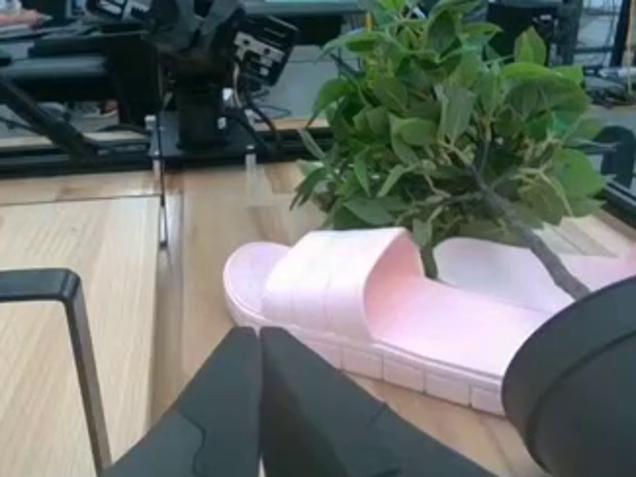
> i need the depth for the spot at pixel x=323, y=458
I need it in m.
0.070
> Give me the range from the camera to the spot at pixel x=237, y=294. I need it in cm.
43.4
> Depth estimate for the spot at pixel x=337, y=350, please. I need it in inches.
15.5
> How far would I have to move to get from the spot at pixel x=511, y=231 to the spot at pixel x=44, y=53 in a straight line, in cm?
96.3
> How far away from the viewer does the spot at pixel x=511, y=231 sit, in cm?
46.3
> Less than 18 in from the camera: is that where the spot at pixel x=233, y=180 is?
No
